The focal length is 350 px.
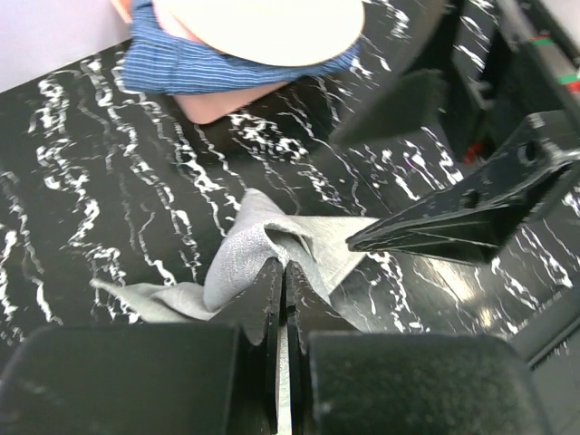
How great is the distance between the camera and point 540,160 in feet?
0.408

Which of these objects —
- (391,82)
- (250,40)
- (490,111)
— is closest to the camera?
(490,111)

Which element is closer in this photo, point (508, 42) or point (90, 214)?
point (508, 42)

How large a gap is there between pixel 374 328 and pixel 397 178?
0.699ft

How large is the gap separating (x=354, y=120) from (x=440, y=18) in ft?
0.248

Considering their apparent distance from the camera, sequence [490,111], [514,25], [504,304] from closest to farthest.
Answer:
[514,25] < [490,111] < [504,304]

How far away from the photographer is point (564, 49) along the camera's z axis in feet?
0.457

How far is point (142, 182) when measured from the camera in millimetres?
496

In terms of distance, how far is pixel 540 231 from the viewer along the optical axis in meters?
0.488

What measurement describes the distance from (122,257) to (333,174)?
30.6 cm

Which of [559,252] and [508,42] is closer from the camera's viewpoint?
[508,42]

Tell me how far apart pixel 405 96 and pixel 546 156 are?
117 mm

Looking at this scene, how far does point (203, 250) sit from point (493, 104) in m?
0.372

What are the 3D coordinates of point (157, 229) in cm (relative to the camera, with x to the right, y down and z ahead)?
(-17.9, 1.2, 47.1)

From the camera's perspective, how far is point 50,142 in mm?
514

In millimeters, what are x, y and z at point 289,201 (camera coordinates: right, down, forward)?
(-3, -27, 492)

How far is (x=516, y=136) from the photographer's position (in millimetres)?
135

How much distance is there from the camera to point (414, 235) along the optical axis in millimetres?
195

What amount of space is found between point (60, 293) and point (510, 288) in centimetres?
57.7

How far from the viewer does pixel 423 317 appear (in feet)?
1.448

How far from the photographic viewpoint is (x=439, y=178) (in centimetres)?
51.2

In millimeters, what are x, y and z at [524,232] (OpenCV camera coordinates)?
(324, 16, 487)

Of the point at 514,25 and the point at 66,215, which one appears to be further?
the point at 66,215
